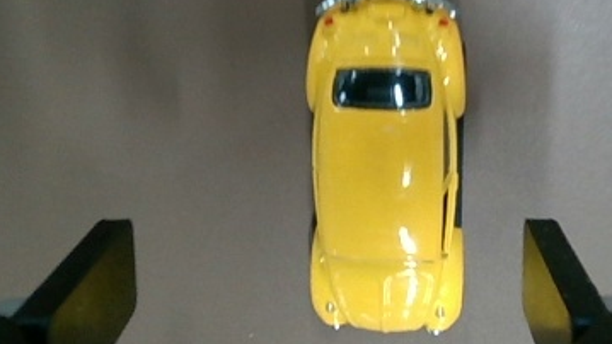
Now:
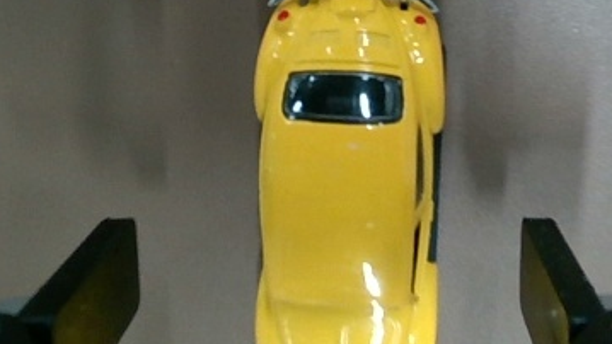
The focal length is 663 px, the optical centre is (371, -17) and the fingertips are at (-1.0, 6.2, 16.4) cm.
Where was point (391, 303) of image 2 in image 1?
[424, 258]
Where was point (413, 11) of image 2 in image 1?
[437, 15]
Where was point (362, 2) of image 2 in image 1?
[394, 9]
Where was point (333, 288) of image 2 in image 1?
[376, 247]
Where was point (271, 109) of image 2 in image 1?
[322, 100]
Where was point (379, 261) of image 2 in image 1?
[413, 225]
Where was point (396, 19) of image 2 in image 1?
[423, 23]
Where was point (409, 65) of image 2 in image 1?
[435, 61]
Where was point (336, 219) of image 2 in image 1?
[377, 190]
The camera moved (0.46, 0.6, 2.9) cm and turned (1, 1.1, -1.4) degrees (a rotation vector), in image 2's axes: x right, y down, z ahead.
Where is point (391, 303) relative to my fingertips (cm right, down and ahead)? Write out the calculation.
Same point in image 1: (424, 258)
Lens distortion: small
Without the rotation = (424, 258) rotated by (-1, -1.1, 1.4) degrees = (405, 272)
Parallax in y = 272 − 303 = -31 px
Pixels from centre = 272 − (-17) = 289 px
Depth = (focal length × move down − pixels from centre × move ahead) / parallax = (663 × 0.6 − 289 × 2.9) / (-31) = (397.8 − 838.1) / (-31) = -440.3 / (-31) = 14.2 cm
Right of the camera = (x − centre x) × depth / focal length = (391 − 371) × 14.2 / 663 = 0.4 cm
Down from the camera = (y − centre y) × depth / focal length = (303 − (-17)) × 14.2 / 663 = 6.9 cm
From the fingertips = (right, down, depth) − fingertips = (0.4, 6.9, 14.2) − (-1.0, 6.2, 16.4) = (1.4, 0.7, -2.2) cm
Between the fingers? yes
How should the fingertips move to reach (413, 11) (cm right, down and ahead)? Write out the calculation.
Same point in image 1: (437, 15)
Lens distortion: small
Without the rotation = (437, 15) rotated by (-1, -1.1, 1.4) degrees = (423, 28)
Parallax in y = 28 − 11 = 17 px
Pixels from centre = 28 − (-17) = 45 px
Depth = (focal length × move down − pixels from centre × move ahead) / parallax = (663 × 0.6 − 45 × 2.9) / 17 = (397.8 − 130.5) / 17 = 267.3 / 17 = 15.7 cm
Right of the camera = (x − centre x) × depth / focal length = (413 − 371) × 15.7 / 663 = 1.0 cm
Down from the camera = (y − centre y) × depth / focal length = (11 − (-17)) × 15.7 / 663 = 0.7 cm
From the fingertips = (right, down, depth) − fingertips = (1.0, 0.7, 15.7) − (-1.0, 6.2, 16.4) = (2.0, -5.5, -0.7) cm
Between the fingers? no
